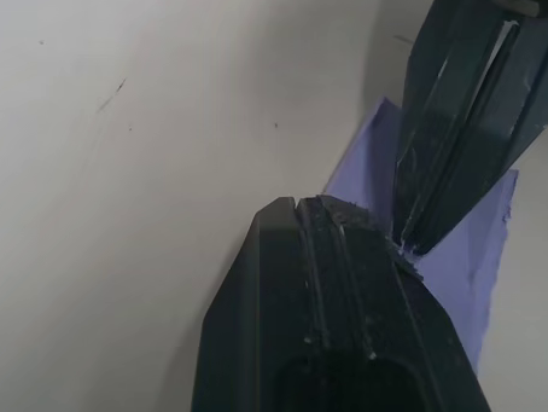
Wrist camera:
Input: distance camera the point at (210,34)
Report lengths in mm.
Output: 136 mm
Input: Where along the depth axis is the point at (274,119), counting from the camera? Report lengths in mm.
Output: 124 mm
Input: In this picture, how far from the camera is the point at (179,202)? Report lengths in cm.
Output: 10.9 cm
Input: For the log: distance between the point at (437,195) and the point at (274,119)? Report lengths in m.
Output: 0.047 m
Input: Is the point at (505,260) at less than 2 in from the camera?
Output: no
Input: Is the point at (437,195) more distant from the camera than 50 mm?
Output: yes
